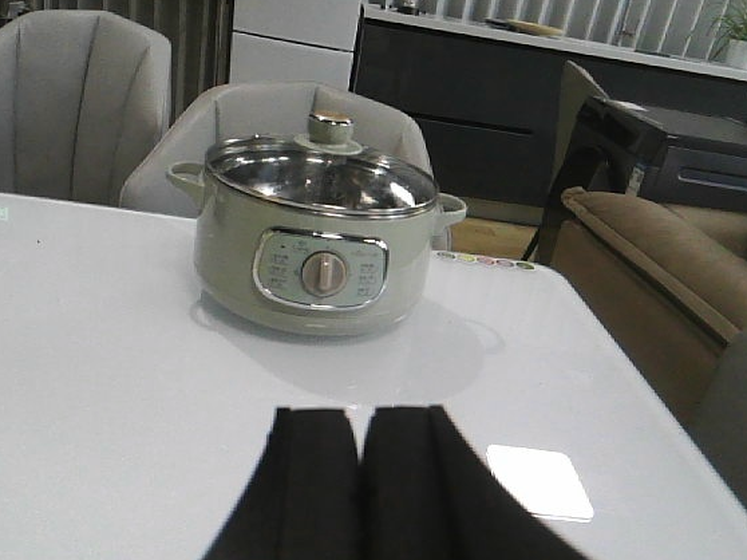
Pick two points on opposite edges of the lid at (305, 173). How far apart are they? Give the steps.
Real size: about 22.9 cm
Edges: (207, 161), (437, 190)
Size in the image = sqrt((437 - 207)^2 + (190 - 161)^2) = 232 px
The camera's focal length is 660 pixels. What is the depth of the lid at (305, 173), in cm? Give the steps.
Depth = focal length * real size / size in the image = 660 * 22.9 / 232 = 65.1 cm
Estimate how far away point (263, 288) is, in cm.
59.2
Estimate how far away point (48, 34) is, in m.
1.411
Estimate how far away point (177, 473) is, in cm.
45.2
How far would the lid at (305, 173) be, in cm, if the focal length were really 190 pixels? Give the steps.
Depth = focal length * real size / size in the image = 190 * 22.9 / 232 = 18.8 cm
